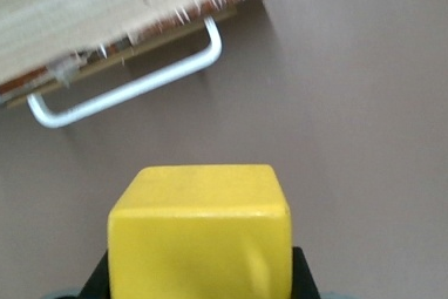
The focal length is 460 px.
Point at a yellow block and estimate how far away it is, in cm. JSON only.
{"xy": [202, 232], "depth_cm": 12.3}
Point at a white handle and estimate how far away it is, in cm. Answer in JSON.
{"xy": [53, 120], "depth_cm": 37.4}
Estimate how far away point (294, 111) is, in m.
0.520
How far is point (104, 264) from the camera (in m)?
0.139
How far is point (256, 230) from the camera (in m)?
0.124
